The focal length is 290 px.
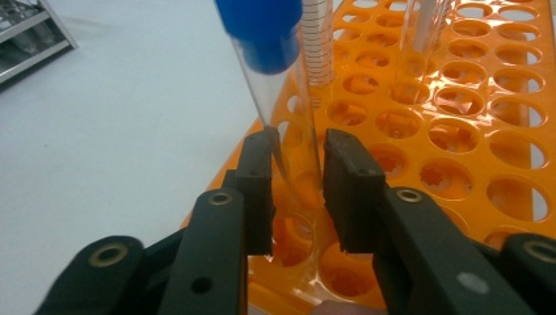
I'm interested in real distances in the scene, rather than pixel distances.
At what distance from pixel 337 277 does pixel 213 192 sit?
0.159ft

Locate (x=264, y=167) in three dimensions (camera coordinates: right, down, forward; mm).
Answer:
(-4, 3, 79)

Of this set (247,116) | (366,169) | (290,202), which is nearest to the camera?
(366,169)

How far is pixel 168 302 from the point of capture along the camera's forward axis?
45 mm

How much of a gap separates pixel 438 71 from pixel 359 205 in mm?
108

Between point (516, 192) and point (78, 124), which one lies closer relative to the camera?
point (516, 192)

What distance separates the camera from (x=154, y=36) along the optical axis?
31.5 centimetres

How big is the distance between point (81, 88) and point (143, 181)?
148mm

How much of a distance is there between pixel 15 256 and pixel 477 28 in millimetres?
299

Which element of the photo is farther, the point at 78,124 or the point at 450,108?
the point at 78,124

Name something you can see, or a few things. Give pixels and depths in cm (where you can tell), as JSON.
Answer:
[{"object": "blue-capped tube", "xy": [276, 85]}, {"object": "orange rack", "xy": [460, 131], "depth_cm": 12.2}]

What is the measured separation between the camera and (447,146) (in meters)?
0.123

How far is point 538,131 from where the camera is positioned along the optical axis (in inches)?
4.44

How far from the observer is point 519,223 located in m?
0.091

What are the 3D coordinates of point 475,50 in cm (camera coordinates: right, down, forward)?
(10.8, -5.8, 15.5)

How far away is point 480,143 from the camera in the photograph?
11.3cm

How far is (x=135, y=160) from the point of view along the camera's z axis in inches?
7.79

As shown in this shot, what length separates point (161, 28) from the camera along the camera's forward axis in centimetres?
32.5
